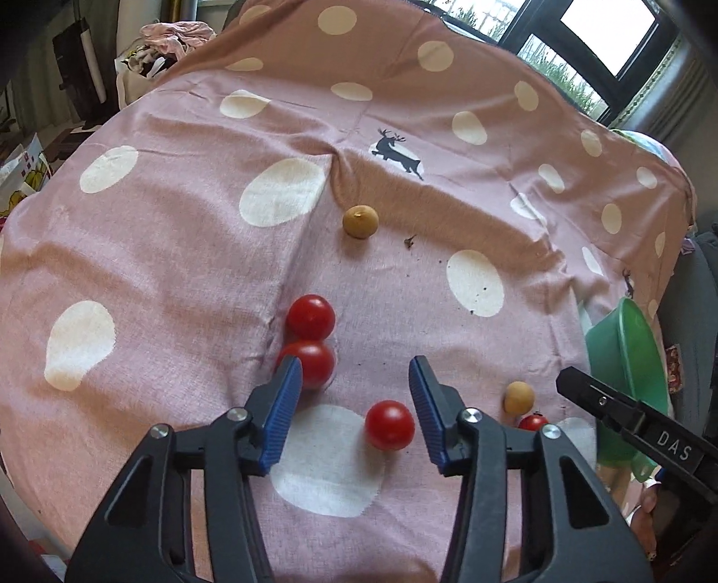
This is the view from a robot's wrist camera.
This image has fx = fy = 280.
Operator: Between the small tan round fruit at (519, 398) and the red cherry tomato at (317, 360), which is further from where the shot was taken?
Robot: small tan round fruit
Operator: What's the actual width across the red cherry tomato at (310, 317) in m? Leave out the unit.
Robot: 0.026
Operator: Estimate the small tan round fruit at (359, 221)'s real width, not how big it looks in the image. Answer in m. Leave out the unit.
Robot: 0.028
